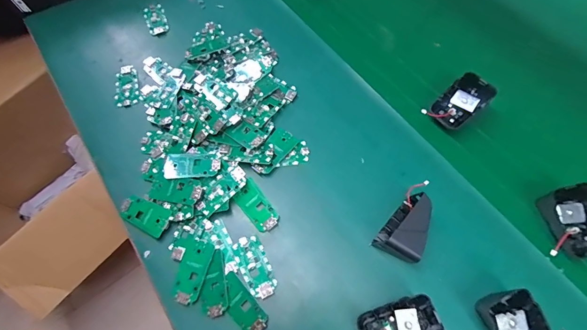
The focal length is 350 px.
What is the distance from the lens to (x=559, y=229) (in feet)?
1.226

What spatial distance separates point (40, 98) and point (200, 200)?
2.740 feet

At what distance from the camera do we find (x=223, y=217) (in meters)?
0.399

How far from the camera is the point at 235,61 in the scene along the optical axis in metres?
0.471

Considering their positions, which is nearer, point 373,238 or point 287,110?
point 373,238

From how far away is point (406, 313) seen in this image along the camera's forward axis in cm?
33.6

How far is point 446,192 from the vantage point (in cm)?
40.7

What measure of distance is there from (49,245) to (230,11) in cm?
71.8

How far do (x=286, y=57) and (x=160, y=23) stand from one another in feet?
0.708

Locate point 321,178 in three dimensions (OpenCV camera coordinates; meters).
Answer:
(0.032, 0.015, 0.416)

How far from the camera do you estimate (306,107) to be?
1.508 feet

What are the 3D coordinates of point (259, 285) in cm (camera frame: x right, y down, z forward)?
(-3.5, 12.3, 36.6)

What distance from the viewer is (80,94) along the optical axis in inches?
18.66

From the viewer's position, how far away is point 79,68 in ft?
1.648

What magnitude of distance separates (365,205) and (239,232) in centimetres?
14.3

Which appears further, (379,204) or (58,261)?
(58,261)

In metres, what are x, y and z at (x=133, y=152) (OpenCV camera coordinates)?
(-0.202, -0.016, 0.435)

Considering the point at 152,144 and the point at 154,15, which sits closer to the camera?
the point at 152,144

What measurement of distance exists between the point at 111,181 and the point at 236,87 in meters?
0.194

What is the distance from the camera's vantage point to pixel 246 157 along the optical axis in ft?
1.352

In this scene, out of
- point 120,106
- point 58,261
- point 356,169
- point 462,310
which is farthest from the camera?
point 58,261

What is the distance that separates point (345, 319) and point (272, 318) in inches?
2.91

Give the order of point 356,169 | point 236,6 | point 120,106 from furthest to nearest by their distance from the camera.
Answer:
point 236,6, point 120,106, point 356,169
